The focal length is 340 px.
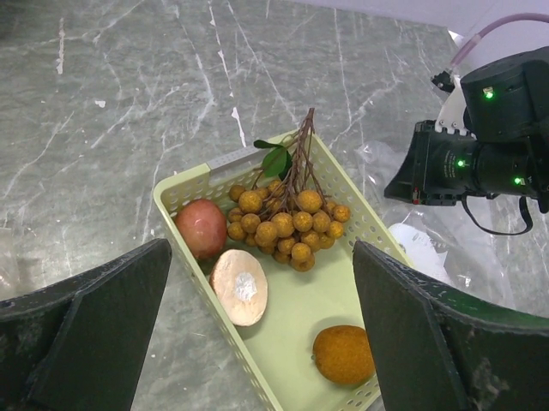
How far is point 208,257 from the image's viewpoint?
35.2 cm

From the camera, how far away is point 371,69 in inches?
25.40

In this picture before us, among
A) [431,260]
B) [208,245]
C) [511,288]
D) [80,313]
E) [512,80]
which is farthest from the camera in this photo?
[511,288]

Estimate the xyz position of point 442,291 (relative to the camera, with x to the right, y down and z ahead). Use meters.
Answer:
(0.047, 0.024, 0.094)

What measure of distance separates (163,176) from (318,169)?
192mm

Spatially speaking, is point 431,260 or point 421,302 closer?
point 421,302

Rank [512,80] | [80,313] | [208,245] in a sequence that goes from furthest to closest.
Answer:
[208,245] → [512,80] → [80,313]

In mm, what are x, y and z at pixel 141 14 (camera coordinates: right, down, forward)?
(-206, -300, 517)

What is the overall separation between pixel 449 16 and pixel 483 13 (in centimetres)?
8.0

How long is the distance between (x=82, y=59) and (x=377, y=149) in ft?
1.484

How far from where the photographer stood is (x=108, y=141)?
1.340ft

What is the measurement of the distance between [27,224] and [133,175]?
11.7cm

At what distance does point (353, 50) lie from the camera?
25.80 inches

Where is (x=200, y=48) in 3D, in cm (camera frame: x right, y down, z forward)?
(-11.6, -25.1, 52.6)

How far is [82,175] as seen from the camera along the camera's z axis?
0.381 metres

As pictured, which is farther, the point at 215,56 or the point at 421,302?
the point at 215,56

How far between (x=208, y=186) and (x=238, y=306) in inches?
5.16

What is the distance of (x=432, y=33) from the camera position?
788 mm

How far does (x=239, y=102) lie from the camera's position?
50.3cm

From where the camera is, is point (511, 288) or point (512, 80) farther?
point (511, 288)

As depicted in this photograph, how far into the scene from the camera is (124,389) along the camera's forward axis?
0.109 meters

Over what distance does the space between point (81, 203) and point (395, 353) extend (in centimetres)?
36.5

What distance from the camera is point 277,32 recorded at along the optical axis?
0.603 metres
